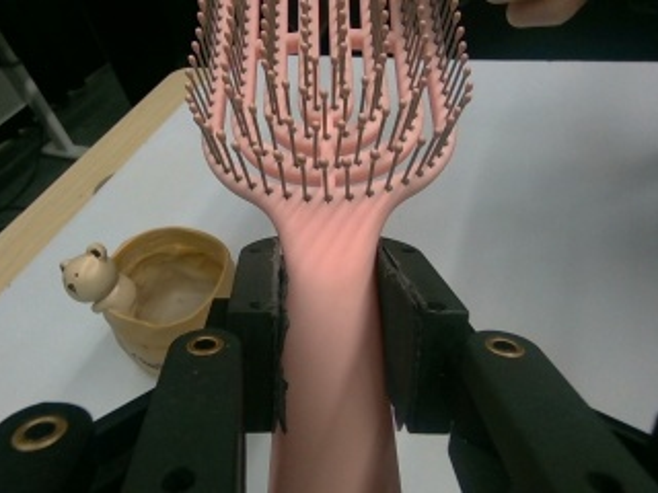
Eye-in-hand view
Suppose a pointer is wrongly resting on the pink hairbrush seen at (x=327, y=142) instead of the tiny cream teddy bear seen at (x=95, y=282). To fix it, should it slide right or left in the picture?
left

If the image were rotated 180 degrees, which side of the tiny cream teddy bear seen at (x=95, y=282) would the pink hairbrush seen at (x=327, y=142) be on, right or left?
left

